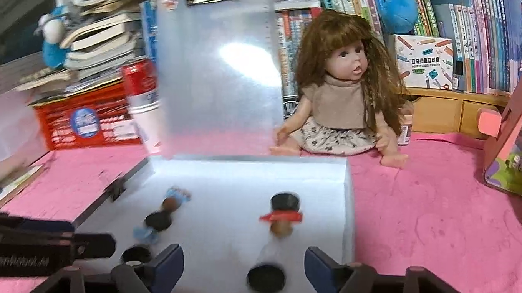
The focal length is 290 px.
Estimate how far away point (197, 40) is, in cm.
47.7
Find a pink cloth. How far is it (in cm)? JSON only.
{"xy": [430, 214], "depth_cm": 28.7}
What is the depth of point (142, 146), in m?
0.585
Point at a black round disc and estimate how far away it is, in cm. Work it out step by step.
Location: (265, 278)
Edge pixels: (246, 279), (285, 279)
Span in pixels = 285 − 246 = 39 px
Actual span ≈ 3.4 cm
Distance = focal length × actual span / span in pixels = 290 × 3.4 / 39 = 25.3 cm
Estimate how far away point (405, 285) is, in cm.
7.3
